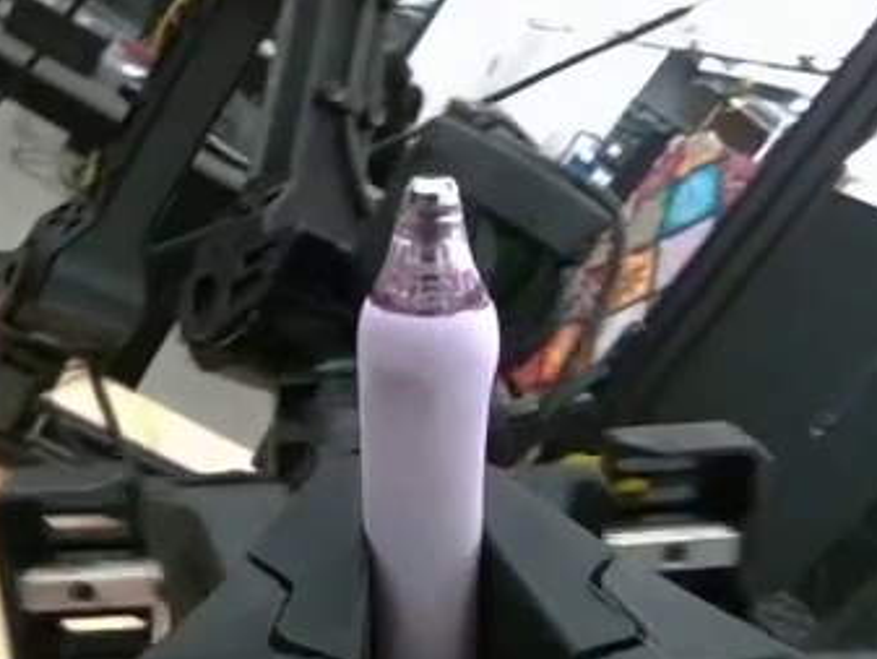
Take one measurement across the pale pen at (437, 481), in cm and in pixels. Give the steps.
Physical size ≈ 1.1 cm
Edge pixels: (360, 481), (482, 481)
Size in the image = 482 − 360 = 122 px
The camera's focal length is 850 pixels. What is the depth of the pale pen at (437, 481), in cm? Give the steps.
Depth = focal length × physical size / size in the image = 850 × 1.1 / 122 = 7.7 cm
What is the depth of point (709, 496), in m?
0.20
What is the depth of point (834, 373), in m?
2.92
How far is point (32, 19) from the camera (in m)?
0.98
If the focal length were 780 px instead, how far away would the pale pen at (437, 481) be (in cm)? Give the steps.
Depth = focal length × physical size / size in the image = 780 × 1.1 / 122 = 7.0 cm
